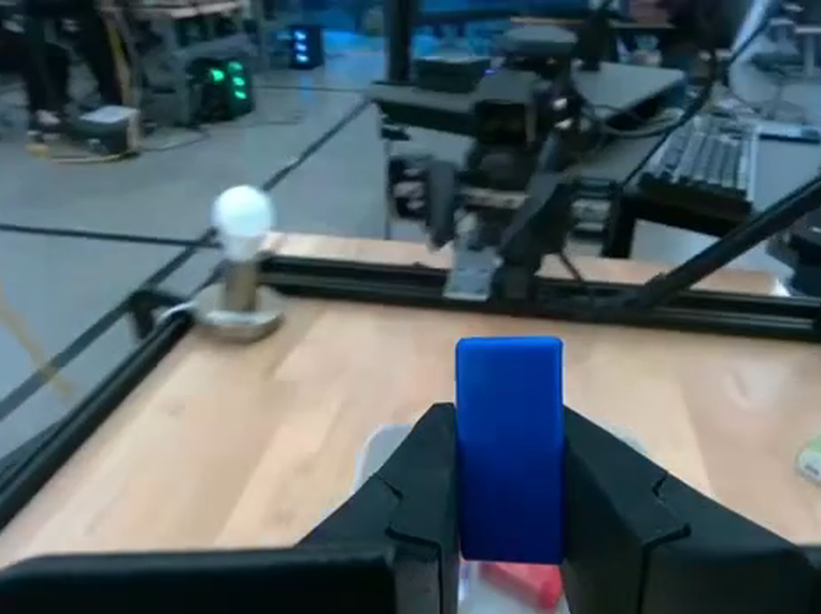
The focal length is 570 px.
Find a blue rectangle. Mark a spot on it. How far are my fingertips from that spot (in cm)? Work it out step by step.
Where the fingertips would meet: pixel (497, 424), depth ~ 11.0 cm
Blue rectangle: pixel (507, 367), depth ~ 9.2 cm
Ahead = object depth - fingertip depth = 9.2 - 11.0 = -1.8 cm
Right of the fingertips ~ 0.0 cm
Down from the fingertips ~ -1.2 cm
Distance = sqrt(ahead**2 + right**2 + down**2) = sqrt((-1.8)**2 + 0.0**2 + (-1.2)**2) = 2.2 cm
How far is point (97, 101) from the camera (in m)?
4.02
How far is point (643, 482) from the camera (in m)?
0.07
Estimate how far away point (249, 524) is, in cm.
42.7
